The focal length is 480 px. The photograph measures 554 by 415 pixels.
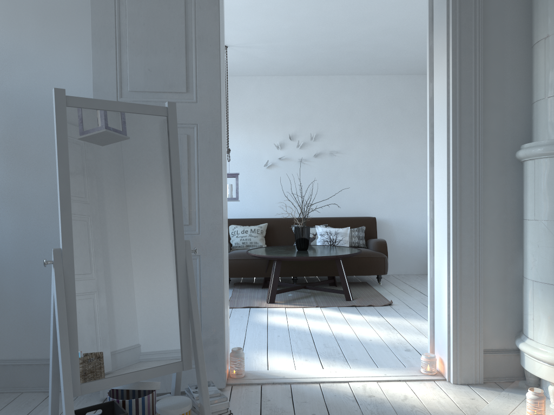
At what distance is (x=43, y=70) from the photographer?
269 cm

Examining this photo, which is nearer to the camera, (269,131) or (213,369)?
(213,369)

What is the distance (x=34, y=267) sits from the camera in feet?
8.94

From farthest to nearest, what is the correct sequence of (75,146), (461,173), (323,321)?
(323,321)
(461,173)
(75,146)

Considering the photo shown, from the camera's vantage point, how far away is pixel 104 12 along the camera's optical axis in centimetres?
251

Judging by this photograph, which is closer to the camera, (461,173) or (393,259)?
(461,173)

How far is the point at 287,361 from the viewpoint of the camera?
3179mm

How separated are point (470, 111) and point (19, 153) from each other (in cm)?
255

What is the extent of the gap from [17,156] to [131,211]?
4.00ft

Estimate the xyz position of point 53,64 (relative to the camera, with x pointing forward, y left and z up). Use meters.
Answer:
(2.69, 1.26, 0.85)

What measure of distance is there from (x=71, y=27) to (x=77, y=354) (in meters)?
1.87

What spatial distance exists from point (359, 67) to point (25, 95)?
457 centimetres

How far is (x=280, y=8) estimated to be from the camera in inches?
172

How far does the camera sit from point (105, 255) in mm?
1854

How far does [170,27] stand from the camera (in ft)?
8.44

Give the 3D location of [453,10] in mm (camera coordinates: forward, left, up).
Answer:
(2683, -985, 1152)

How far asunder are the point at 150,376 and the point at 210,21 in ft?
6.04

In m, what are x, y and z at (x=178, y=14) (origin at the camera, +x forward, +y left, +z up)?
(2.58, 0.53, 1.08)

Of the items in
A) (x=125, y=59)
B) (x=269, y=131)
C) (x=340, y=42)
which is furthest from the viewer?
(x=269, y=131)

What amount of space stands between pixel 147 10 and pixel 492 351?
2714 mm

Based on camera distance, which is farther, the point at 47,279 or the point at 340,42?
the point at 340,42

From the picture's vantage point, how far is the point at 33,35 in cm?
269

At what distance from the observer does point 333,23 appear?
4737 millimetres
